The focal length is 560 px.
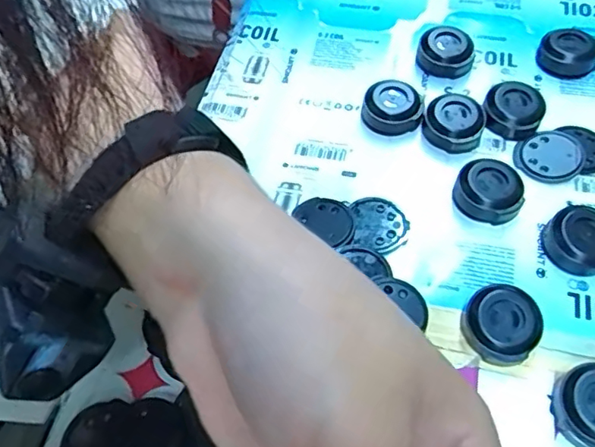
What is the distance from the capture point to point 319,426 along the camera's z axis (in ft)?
0.36

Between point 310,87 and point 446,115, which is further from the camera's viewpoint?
point 310,87

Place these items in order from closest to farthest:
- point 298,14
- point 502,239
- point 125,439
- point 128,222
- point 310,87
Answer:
point 128,222 < point 125,439 < point 502,239 < point 310,87 < point 298,14

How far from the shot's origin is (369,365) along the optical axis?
11.2 centimetres

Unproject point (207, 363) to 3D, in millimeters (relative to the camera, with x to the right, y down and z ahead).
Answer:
(-21, 33, 131)

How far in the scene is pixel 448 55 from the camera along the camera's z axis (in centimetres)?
30.0

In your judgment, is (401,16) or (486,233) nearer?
(486,233)

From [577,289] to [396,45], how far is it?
0.17 meters

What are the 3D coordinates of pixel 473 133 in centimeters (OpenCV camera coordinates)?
(8.7, -4.5, 27.3)

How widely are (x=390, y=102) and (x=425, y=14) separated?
0.08m

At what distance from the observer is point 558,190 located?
263 millimetres

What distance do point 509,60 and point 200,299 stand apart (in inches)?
9.96

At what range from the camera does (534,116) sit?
27.7 centimetres

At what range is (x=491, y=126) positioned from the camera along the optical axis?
0.923ft

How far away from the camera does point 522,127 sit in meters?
0.27

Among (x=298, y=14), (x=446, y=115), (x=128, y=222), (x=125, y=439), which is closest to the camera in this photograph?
(x=128, y=222)

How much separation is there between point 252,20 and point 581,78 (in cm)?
19.1

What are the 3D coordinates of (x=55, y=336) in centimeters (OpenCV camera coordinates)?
(-7.0, 3.3, 16.1)

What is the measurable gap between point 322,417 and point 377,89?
21.1 centimetres

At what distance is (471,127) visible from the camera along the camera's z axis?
0.895 ft

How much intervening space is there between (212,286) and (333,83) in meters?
0.20

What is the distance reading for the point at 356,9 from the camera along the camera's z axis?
0.34 meters

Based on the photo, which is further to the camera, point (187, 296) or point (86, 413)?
point (86, 413)
